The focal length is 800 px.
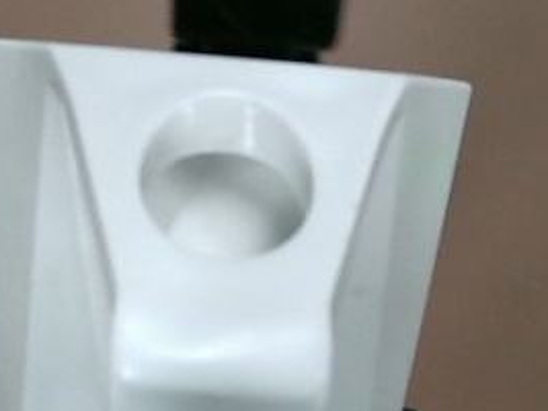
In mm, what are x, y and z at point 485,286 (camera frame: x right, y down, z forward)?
(152, 58, 583)

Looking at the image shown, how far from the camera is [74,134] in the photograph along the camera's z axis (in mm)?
119

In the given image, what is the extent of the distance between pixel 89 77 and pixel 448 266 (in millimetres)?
490

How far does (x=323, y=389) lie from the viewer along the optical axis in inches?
4.51

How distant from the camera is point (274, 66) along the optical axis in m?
0.13

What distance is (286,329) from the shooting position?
11.4 centimetres

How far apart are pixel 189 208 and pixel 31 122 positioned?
0.094ft

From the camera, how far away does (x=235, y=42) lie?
0.14m

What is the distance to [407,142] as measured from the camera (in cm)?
13.8

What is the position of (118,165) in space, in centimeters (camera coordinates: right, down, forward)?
(-2.3, -0.6, 11.8)

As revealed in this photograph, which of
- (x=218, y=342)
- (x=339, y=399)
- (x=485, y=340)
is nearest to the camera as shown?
(x=218, y=342)

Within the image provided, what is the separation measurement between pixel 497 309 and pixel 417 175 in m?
0.47

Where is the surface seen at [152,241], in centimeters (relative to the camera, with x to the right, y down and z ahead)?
(-1.8, 0.5, 11.5)

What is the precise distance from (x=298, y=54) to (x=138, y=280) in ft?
0.17

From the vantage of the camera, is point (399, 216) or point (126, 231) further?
point (399, 216)

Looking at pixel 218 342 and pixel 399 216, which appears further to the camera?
pixel 399 216

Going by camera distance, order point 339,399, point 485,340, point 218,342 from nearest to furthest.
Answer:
1. point 218,342
2. point 339,399
3. point 485,340

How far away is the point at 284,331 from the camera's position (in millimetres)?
114

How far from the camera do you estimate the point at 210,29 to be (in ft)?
0.45

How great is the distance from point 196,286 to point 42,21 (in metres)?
0.52

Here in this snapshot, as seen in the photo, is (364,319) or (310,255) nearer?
(310,255)

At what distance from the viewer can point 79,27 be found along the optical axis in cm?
58.6
